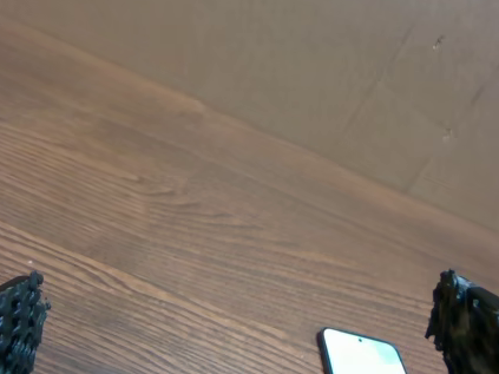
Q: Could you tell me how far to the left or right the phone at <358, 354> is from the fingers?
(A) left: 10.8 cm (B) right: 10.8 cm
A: B
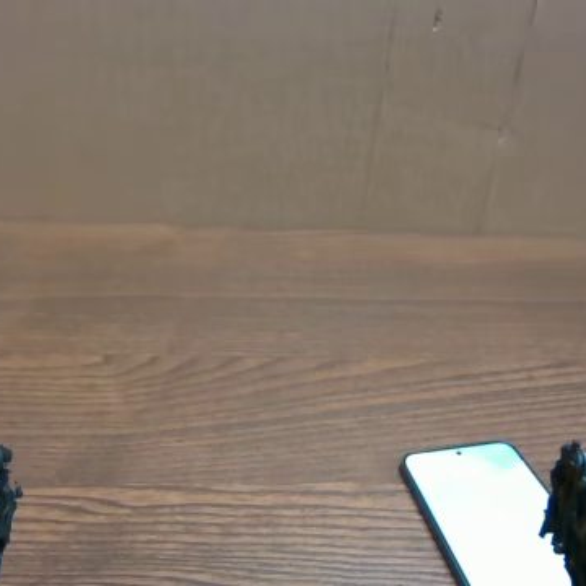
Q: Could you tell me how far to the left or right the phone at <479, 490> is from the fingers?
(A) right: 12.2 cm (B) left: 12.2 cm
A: A
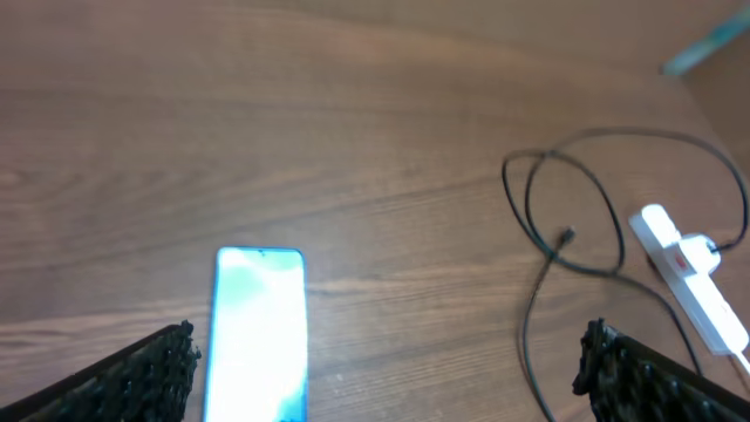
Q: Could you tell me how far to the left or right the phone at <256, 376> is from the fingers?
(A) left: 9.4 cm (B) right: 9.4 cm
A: A
